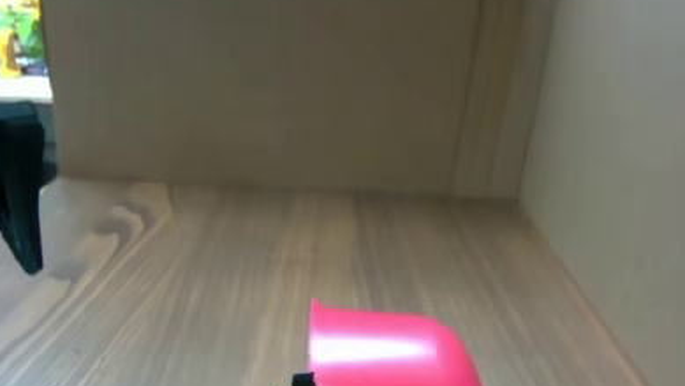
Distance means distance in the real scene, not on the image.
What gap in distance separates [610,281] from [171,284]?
1.622 ft

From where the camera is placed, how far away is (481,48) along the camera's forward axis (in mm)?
877

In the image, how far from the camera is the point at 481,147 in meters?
0.929

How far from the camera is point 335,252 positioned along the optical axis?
756 mm

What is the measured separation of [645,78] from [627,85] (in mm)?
35

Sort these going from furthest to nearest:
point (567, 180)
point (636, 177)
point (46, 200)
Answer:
1. point (46, 200)
2. point (567, 180)
3. point (636, 177)

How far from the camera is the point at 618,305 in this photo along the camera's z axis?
605mm

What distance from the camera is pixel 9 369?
1.683 ft

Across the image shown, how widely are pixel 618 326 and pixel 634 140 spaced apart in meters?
0.194

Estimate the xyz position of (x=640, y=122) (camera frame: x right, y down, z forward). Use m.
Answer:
(0.300, -0.071, 0.592)

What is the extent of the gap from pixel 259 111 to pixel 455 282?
1.394 feet

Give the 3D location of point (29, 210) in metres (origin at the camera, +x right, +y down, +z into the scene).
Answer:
(-0.161, 0.009, 0.285)

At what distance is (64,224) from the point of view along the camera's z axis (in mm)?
800

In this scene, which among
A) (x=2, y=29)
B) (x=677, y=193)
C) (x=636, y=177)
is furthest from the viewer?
(x=2, y=29)

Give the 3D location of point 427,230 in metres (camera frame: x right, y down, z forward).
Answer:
(0.121, 0.054, 0.835)

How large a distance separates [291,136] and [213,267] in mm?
303

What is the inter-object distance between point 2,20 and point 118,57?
4.836ft

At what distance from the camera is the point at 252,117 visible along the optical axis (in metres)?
0.926

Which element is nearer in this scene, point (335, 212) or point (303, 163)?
point (335, 212)

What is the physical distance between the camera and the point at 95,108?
0.929 metres

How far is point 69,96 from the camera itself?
3.035 feet

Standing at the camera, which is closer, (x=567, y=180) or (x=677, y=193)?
(x=677, y=193)

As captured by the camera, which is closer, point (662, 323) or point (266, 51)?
point (662, 323)
